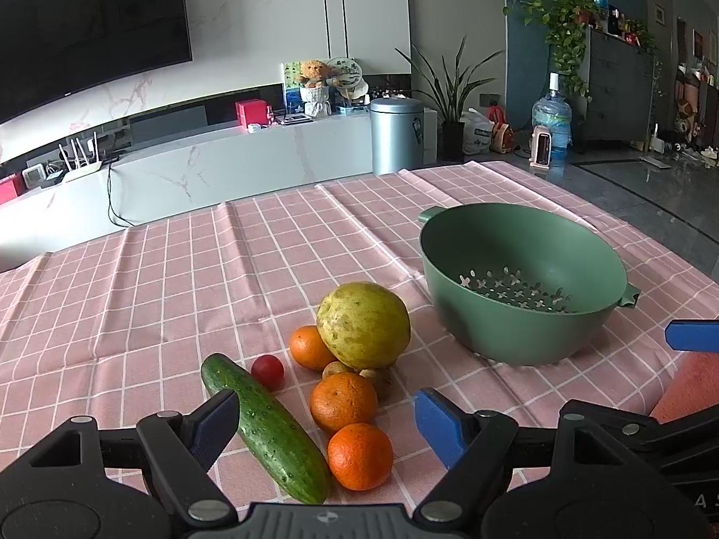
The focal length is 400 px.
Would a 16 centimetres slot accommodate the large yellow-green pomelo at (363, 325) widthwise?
Yes.

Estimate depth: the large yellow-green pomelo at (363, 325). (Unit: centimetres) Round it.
About 26 centimetres.

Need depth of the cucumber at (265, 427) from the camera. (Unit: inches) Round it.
About 10 inches.

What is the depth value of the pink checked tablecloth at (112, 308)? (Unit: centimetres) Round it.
About 42 centimetres.

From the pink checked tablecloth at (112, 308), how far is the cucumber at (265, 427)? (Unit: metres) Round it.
About 0.29 metres.

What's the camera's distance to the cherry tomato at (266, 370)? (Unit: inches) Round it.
About 12 inches.

